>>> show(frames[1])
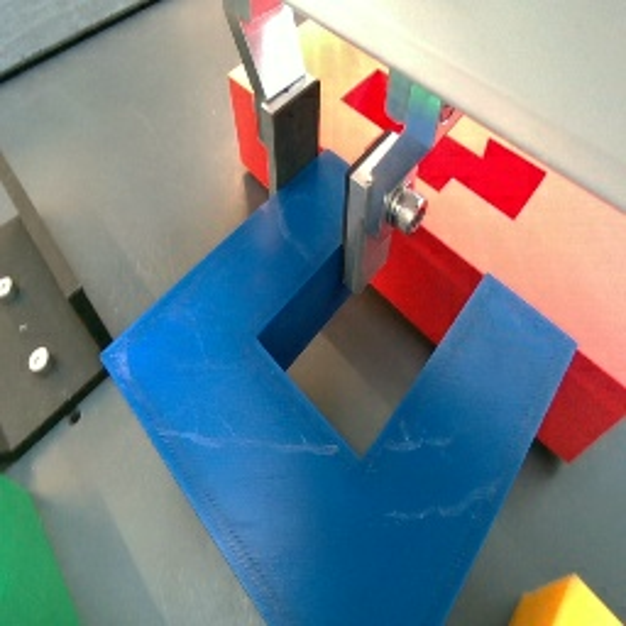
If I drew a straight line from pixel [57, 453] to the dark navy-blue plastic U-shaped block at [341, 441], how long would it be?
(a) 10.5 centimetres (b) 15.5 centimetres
(b) 15.5 centimetres
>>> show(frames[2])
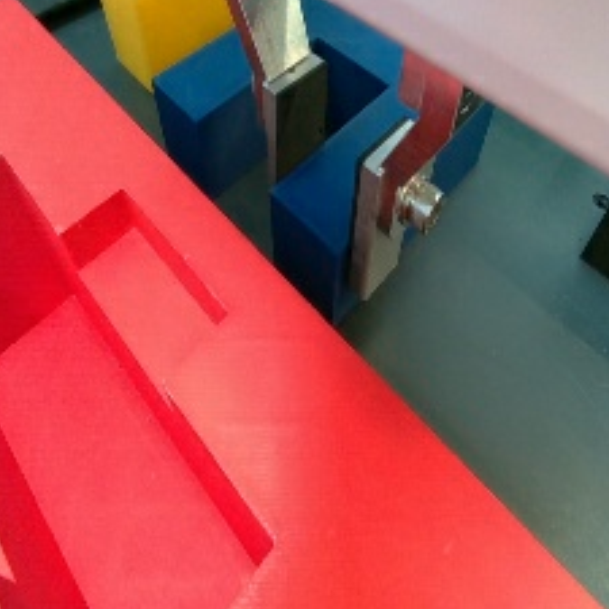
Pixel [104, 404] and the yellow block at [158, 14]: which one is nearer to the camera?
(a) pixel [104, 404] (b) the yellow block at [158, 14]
(a) pixel [104, 404]
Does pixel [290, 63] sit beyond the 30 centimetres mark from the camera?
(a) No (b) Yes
(a) No
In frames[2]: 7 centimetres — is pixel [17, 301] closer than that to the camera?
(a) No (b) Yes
(a) No
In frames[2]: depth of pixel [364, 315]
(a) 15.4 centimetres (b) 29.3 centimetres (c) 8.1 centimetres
(a) 15.4 centimetres
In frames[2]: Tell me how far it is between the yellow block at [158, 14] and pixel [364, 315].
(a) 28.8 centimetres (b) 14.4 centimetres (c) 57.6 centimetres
(b) 14.4 centimetres
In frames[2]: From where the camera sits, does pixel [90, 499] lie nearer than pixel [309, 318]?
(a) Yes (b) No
(b) No
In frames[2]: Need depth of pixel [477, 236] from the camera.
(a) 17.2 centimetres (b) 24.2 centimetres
(a) 17.2 centimetres
